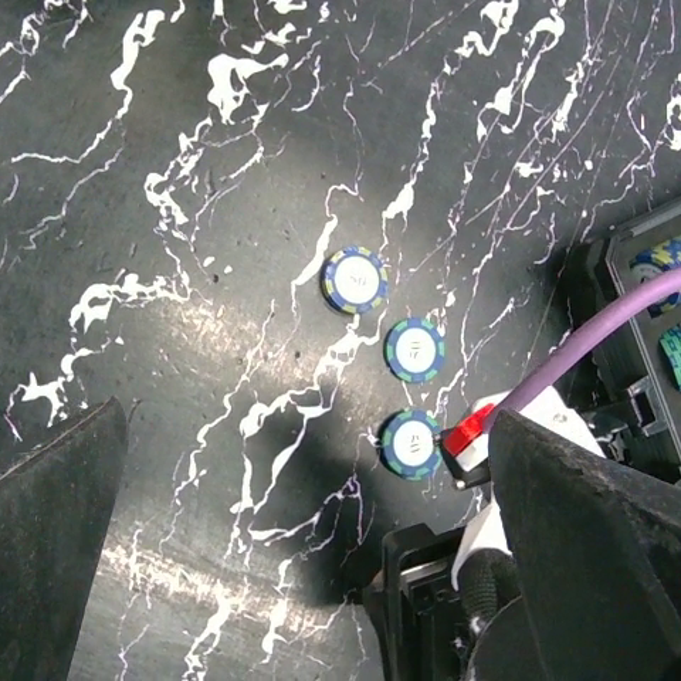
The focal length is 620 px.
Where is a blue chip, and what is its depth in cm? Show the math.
Pixel: (413, 429)
Edge pixels: (410, 409), (410, 478)
Apparent size = 478 - 409 = 69 px
Real size: about 4.2 cm
Depth = focal length * real size / apparent size = 620 * 4.2 / 69 = 37.7 cm
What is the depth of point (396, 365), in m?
0.37
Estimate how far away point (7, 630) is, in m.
0.09
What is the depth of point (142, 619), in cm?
32.2
